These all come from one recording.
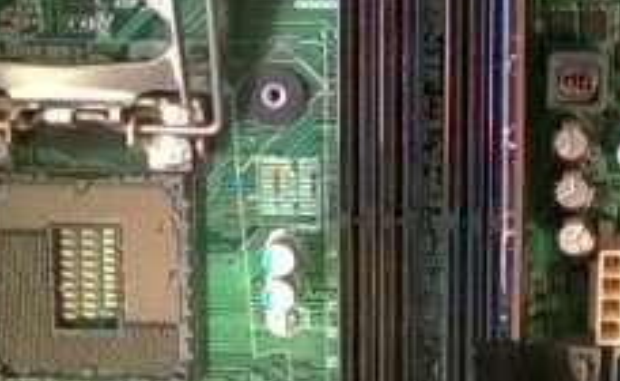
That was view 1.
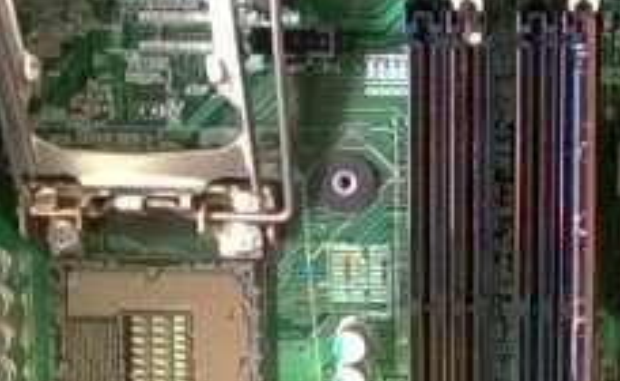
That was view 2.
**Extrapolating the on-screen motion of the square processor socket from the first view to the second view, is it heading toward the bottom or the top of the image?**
The bottom.

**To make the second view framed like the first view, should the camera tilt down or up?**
Down.

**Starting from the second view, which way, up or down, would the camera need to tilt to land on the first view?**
Down.

